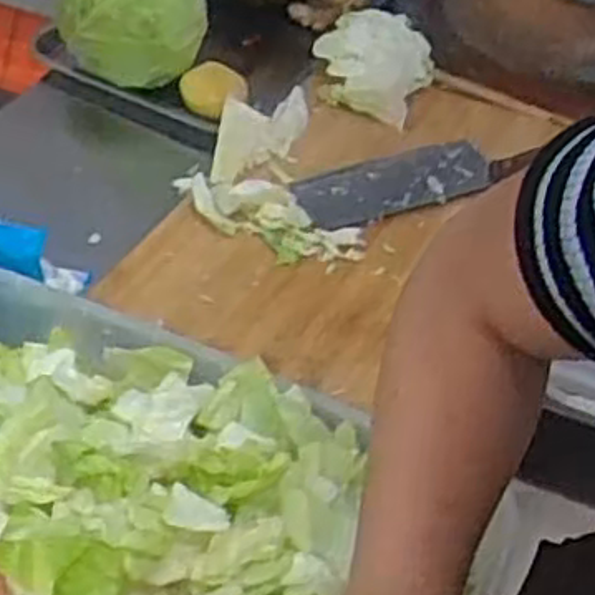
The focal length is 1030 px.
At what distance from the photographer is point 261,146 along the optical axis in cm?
100.4

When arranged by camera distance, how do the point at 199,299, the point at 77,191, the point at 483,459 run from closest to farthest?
the point at 483,459 → the point at 199,299 → the point at 77,191

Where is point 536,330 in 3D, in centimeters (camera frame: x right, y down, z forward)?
(10.5, 1.5, 44.8)

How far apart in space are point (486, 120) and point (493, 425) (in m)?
0.680

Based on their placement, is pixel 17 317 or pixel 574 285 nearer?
pixel 574 285

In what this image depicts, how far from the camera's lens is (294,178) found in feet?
3.335

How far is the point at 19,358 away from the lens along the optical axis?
698 millimetres

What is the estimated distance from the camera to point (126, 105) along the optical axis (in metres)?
1.114

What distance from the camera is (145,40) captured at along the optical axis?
104.8 centimetres

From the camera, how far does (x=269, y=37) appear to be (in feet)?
3.915

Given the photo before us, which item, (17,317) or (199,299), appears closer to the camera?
(17,317)

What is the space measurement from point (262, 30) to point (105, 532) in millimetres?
795

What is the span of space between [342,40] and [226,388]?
581 millimetres

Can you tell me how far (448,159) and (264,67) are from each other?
0.887 ft

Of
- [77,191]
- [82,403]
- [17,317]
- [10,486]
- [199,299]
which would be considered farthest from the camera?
[77,191]

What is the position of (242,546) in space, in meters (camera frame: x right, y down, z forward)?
(-0.030, 0.135, 0.563)

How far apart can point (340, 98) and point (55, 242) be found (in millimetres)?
331

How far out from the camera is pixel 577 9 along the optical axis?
3.923ft

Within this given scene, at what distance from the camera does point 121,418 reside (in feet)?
2.077

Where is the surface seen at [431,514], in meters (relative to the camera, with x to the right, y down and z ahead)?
(0.062, 0.101, 0.477)

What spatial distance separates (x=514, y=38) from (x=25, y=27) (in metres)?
1.044

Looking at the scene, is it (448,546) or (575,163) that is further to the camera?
(448,546)

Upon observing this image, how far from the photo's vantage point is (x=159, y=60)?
1.074 meters
